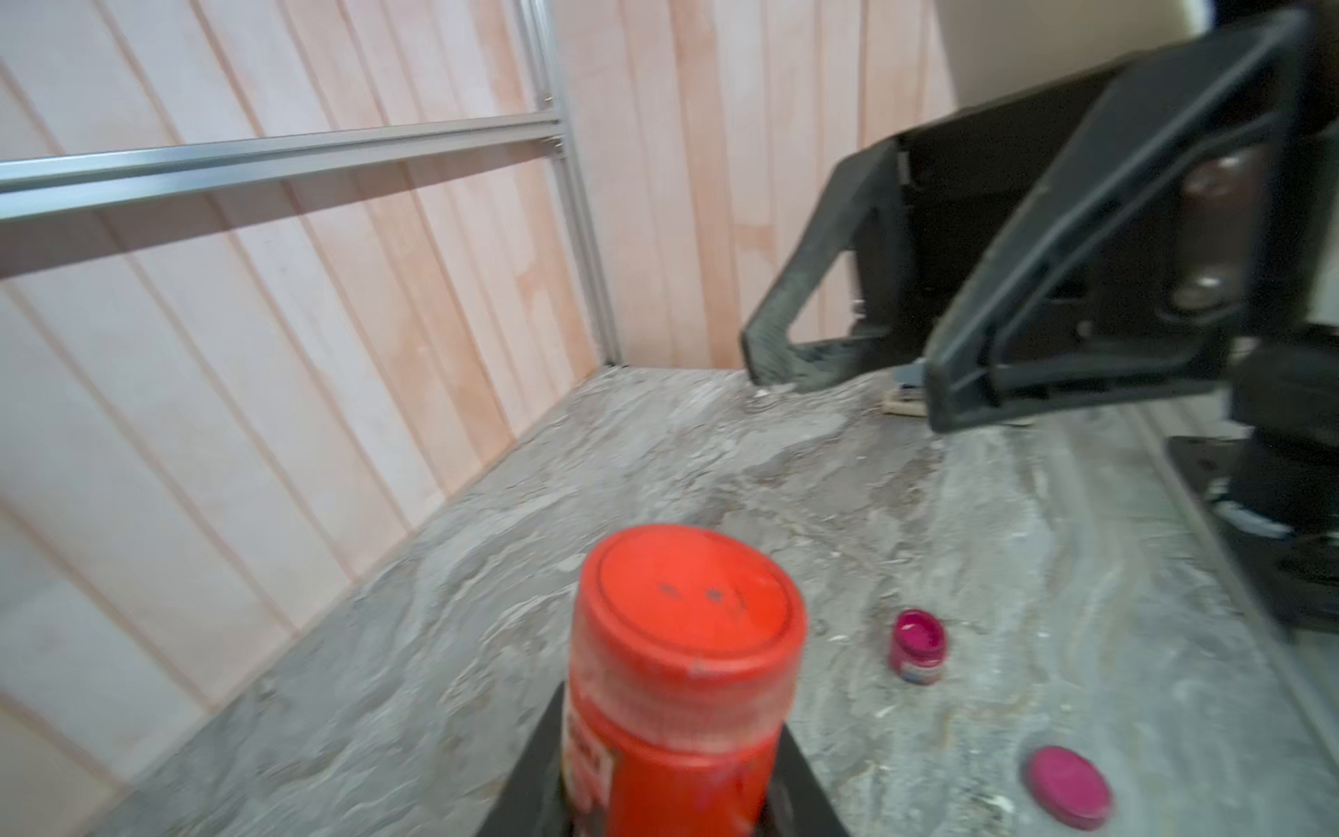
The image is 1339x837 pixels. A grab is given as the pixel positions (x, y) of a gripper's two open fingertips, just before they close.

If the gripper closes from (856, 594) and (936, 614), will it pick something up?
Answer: No

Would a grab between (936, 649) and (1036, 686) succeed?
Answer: No

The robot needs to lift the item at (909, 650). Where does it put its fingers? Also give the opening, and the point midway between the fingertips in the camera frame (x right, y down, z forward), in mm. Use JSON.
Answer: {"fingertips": [[873, 641], [963, 670]], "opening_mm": 53, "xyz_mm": [173, 142, 314]}

